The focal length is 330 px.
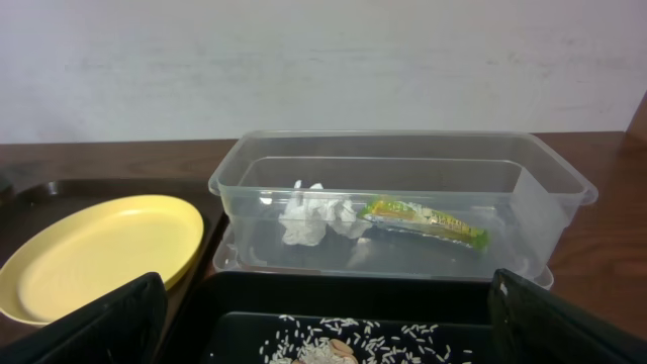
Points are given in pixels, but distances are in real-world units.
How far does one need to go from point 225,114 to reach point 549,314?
59.3 cm

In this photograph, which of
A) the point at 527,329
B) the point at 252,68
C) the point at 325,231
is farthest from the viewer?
the point at 252,68

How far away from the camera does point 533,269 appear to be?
0.982ft

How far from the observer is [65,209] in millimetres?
426

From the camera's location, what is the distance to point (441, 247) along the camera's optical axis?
0.992 ft

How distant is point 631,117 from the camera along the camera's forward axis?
22.93 inches

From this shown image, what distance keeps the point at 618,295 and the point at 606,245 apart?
0.076 metres

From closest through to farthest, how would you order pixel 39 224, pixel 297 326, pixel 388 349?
pixel 388 349
pixel 297 326
pixel 39 224

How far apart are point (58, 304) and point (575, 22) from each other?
0.763 meters

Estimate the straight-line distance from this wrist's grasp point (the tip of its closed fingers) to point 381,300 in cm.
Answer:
19.3

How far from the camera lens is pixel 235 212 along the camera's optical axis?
0.295 meters

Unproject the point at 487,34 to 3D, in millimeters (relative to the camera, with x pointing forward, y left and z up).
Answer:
(521, -268, 233)

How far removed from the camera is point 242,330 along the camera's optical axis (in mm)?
269

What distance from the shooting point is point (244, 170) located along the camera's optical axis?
0.346 m

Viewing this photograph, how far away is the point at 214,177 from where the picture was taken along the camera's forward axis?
0.948 feet

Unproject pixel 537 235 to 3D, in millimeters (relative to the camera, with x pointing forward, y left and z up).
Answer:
(298, -199, -50)

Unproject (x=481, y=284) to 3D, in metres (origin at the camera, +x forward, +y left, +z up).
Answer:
(0.254, -0.126, -0.081)

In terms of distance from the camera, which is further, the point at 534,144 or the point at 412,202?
the point at 534,144

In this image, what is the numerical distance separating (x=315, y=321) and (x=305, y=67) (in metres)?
0.416

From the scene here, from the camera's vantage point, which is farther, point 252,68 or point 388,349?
point 252,68

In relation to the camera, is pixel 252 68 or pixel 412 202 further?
pixel 252 68

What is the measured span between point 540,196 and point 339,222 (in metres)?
0.182

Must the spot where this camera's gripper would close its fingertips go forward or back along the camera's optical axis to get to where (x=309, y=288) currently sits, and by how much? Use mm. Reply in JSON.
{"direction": "forward", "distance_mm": 179}

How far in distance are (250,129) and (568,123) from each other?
0.582 meters

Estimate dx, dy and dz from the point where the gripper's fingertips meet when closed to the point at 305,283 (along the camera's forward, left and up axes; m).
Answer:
(0.177, 0.012, -0.051)

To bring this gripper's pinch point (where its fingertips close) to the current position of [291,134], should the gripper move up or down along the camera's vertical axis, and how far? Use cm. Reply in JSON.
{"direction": "up", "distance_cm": 8.7}

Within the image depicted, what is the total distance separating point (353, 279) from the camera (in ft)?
0.876
